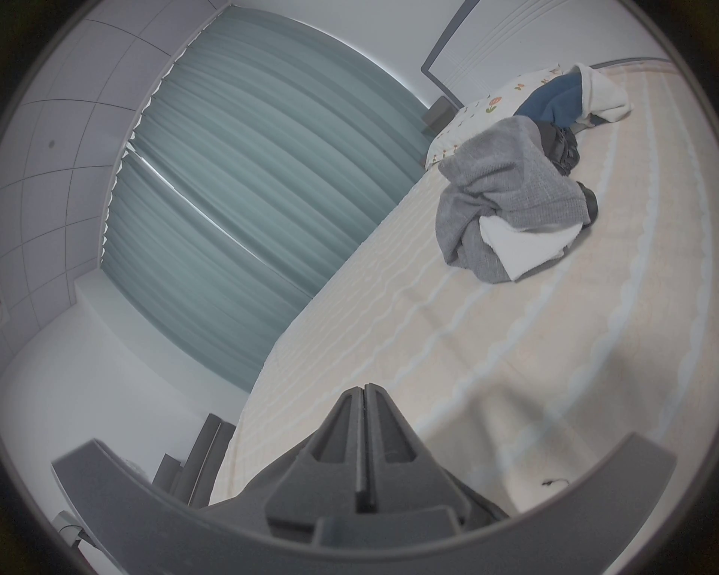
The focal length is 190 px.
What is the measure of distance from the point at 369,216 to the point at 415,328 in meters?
1.21

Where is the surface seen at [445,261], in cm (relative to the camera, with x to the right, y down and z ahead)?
(13.8, -4.2, 29.4)

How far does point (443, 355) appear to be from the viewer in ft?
0.68

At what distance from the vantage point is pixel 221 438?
138.1cm

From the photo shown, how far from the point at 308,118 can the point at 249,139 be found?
0.46 metres

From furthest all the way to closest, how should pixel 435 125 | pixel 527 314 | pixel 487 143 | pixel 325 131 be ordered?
pixel 325 131
pixel 435 125
pixel 487 143
pixel 527 314

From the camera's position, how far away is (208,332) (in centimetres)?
169.2

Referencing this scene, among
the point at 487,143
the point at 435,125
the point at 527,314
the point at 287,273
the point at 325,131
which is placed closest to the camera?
the point at 527,314

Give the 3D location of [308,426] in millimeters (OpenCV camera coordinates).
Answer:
(-101, 276, 328)

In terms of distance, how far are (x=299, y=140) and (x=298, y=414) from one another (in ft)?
5.10

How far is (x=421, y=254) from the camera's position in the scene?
0.41 meters

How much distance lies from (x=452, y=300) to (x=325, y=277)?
51.50 inches

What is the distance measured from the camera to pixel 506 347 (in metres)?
0.15

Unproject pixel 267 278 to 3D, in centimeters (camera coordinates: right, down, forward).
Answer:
(-75.5, -7.4, 150.7)

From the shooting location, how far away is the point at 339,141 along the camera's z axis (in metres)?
1.15

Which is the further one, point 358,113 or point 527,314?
point 358,113

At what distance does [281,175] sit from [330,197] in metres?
0.40

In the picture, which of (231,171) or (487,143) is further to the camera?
(231,171)

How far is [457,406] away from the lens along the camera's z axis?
0.15 metres

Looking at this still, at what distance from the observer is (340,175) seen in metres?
1.24

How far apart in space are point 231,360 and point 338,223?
189.9 cm

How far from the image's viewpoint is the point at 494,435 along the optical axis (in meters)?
0.11
